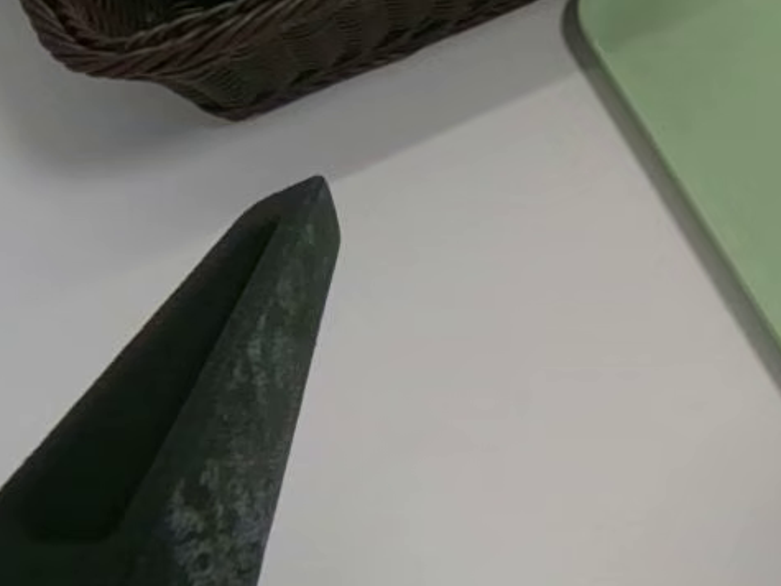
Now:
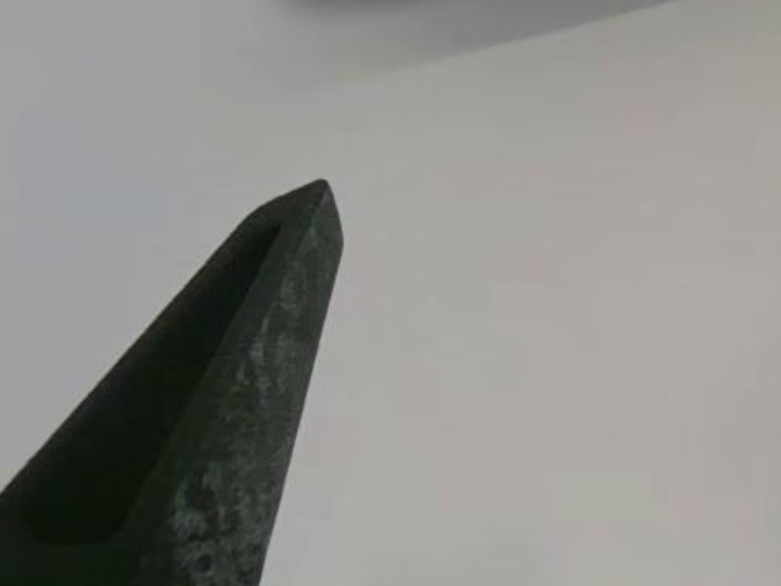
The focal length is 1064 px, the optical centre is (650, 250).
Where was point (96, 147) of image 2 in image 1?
out of view
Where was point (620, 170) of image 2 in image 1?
[446, 338]
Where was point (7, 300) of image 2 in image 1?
out of view
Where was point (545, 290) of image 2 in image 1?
[395, 492]
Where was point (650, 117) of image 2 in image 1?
[465, 270]
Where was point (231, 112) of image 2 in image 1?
out of view
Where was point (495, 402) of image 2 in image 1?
out of view
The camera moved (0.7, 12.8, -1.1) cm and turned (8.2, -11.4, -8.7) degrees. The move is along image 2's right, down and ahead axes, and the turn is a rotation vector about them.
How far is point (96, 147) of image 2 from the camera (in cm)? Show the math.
In image 1: out of view, so can't triangulate
Depth by eye ≈ 49.4 cm
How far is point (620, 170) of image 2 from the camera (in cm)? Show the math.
In image 1: (446, 338)
Lens distortion: small
Corrected for the turn = (446, 338) rotated by (-8.2, 11.4, 8.7) degrees = (635, 475)
Parallax in y = 475 - 170 = 305 px
Pixels from centre = 475 - 250 = 225 px
Depth = (focal length × move down - pixels from centre × move ahead) / parallax = (1064 × 12.8 - 225 × (-1.1)) / 305 = (13619.2 - (-247.5)) / 305 = 13866.7 / 305 = 45.5 cm
